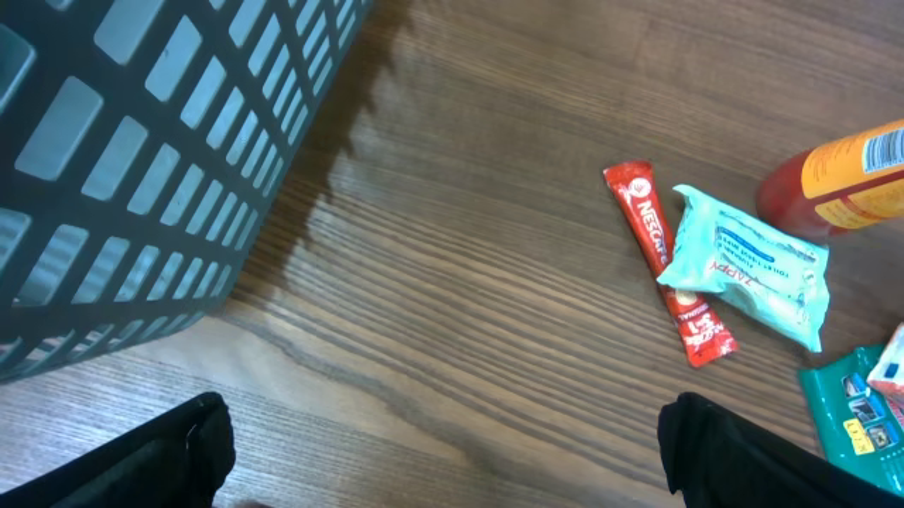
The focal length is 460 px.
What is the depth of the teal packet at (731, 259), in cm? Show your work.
True size ~ 11.2 cm
Opposite edges: (677, 235), (829, 304)
Size in pixels = sqrt((829 - 677)**2 + (304 - 235)**2) = 167 px
Depth = focal length * true size / size in pixels = 460 * 11.2 / 167 = 30.9 cm
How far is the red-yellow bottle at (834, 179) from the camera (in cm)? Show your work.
True size ~ 5.7 cm
Opposite edges: (823, 145), (851, 229)
Size in pixels = sqrt((851 - 823)**2 + (229 - 145)**2) = 89 px
Depth = focal length * true size / size in pixels = 460 * 5.7 / 89 = 29.5 cm
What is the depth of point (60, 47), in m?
0.113
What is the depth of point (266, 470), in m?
0.299
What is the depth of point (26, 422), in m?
0.296
